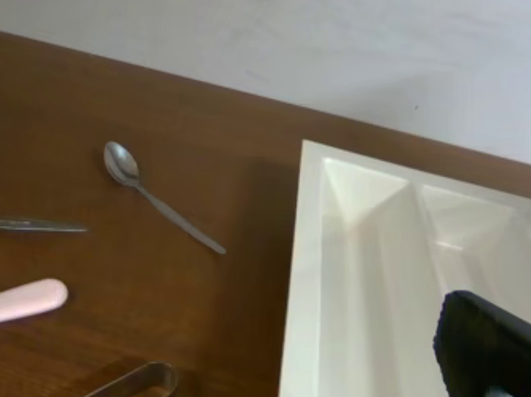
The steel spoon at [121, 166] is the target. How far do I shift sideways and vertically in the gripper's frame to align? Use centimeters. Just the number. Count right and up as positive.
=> -6.3, -14.2
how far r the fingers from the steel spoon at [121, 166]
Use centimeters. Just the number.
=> 34.9
